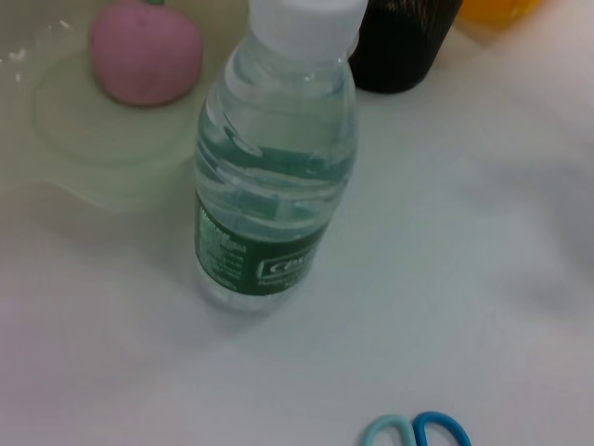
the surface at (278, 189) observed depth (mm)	194
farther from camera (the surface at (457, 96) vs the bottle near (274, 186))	surface at (457, 96)
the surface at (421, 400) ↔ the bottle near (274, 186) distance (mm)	148
